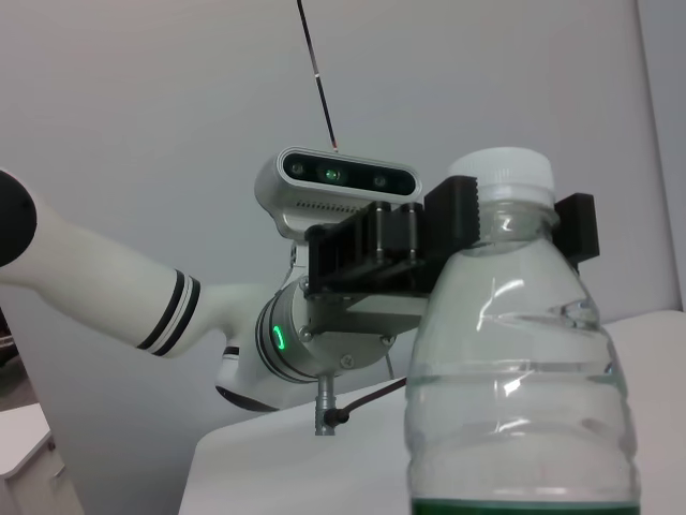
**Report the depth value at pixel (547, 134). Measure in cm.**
approximately 74.3 cm

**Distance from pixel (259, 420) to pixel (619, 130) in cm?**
approximately 53.1 cm

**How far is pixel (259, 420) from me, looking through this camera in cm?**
approximately 76.3 cm

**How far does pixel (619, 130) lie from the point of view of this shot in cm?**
approximately 74.5 cm

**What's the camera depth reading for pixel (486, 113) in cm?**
approximately 73.4 cm

